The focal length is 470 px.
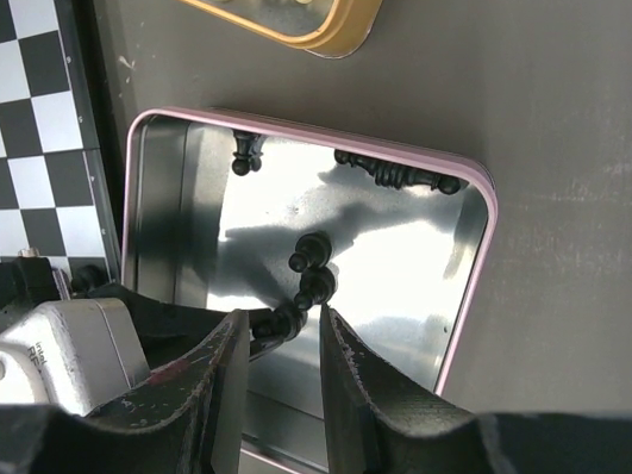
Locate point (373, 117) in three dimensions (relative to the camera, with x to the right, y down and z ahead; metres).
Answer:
(0.030, -0.063, 0.250)

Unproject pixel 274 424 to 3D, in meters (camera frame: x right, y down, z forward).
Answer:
(-0.027, 0.120, 0.293)

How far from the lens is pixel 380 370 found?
0.094m

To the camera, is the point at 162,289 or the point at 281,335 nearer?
the point at 281,335

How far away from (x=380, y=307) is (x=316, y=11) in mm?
162

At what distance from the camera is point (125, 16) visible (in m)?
0.284

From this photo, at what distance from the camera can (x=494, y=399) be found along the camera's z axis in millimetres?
265

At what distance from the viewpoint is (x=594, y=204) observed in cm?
22.6

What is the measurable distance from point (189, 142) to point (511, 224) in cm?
18.9

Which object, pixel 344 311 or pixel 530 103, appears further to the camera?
pixel 344 311

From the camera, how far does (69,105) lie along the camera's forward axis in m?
0.289

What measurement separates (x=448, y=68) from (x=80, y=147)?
0.225m

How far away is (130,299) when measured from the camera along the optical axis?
18.3cm

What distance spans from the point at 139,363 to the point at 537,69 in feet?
0.692

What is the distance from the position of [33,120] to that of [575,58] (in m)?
0.315

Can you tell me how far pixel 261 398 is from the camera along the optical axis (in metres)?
0.312

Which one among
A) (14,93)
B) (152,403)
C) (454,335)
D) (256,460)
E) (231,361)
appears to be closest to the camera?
(152,403)

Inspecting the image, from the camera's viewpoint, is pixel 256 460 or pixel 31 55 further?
pixel 256 460

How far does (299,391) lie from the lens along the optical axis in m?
0.304

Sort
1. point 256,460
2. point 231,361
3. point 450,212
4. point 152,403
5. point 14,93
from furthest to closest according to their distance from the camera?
point 256,460
point 14,93
point 450,212
point 231,361
point 152,403

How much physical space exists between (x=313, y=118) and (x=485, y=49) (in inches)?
3.60

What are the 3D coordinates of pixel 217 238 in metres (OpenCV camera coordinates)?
(-0.063, 0.001, 0.296)

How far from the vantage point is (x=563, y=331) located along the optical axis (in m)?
0.244
